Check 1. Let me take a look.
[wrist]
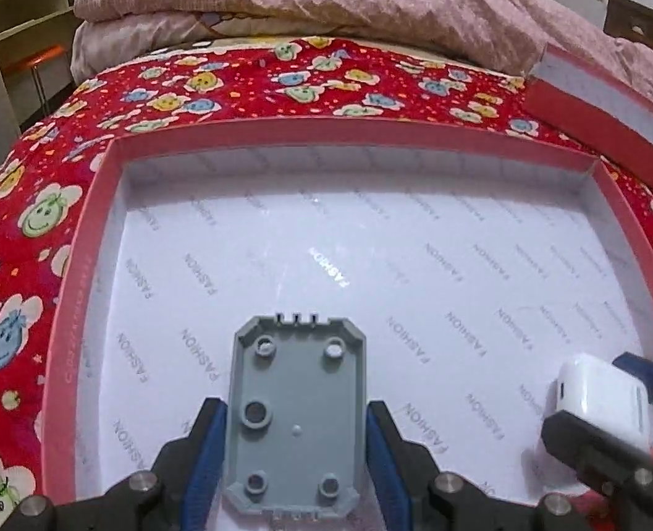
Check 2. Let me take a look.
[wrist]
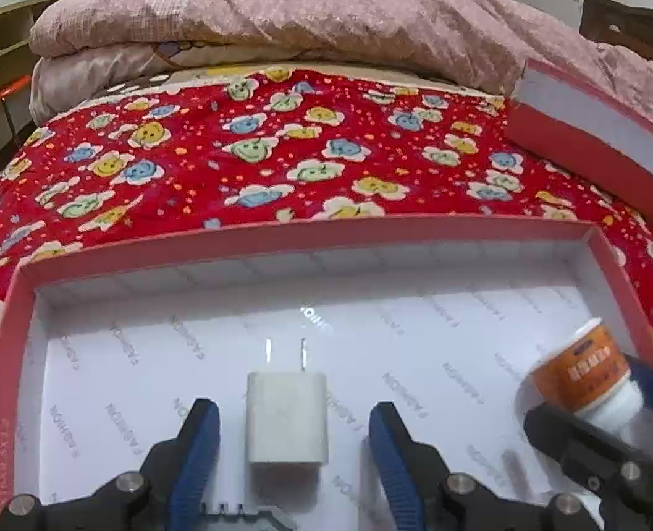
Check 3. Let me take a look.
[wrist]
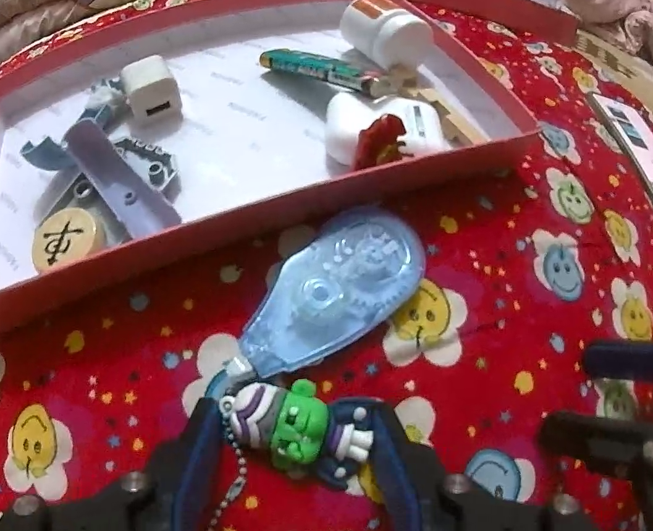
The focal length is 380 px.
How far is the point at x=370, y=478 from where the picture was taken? 11.0 centimetres.
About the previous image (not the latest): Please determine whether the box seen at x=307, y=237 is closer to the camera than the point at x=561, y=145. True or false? True.
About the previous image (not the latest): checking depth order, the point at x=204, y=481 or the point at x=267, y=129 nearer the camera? The point at x=204, y=481.
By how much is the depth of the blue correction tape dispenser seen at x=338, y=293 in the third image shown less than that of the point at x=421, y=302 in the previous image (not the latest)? 3.4 centimetres.
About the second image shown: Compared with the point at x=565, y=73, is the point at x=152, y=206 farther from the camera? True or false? False.
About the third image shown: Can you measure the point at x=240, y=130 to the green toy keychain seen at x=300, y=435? 14.0 centimetres.
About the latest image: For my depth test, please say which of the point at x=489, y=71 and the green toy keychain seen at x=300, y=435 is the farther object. The point at x=489, y=71.
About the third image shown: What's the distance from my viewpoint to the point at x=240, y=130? 17.4 centimetres.
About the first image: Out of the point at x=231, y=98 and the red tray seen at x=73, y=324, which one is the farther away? The point at x=231, y=98.
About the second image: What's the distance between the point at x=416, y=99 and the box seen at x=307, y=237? 35.5 centimetres.
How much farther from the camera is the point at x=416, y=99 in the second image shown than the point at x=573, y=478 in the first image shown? 30.1 centimetres.
